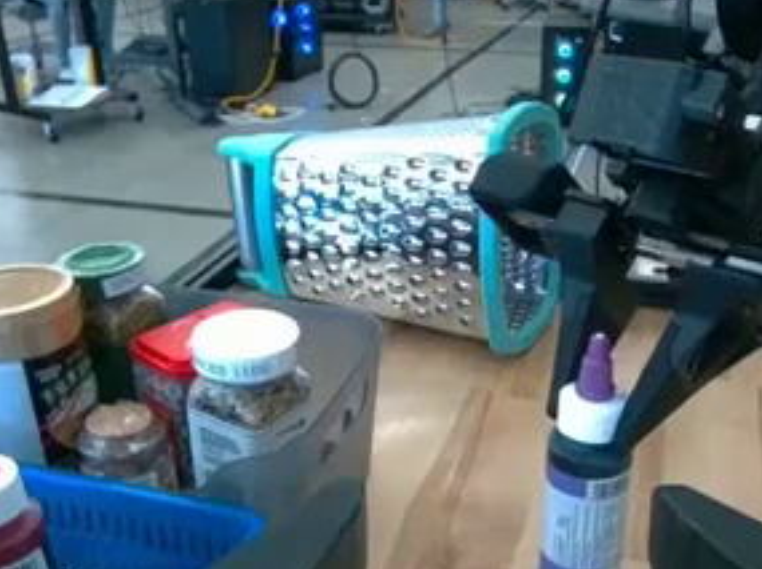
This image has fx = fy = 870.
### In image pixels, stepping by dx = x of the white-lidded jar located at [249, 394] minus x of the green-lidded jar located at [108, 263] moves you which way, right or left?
right

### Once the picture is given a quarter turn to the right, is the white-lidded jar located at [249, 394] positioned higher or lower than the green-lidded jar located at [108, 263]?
lower

